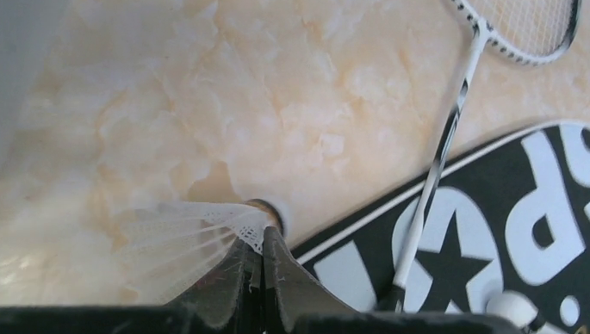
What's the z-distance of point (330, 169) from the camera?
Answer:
Approximately 22.1 centimetres.
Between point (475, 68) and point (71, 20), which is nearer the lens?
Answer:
Point (71, 20).
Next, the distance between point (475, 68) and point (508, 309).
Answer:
Approximately 18.0 centimetres.
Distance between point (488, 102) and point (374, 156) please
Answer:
Approximately 12.7 centimetres.
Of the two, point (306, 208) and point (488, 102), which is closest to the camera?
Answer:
Point (306, 208).
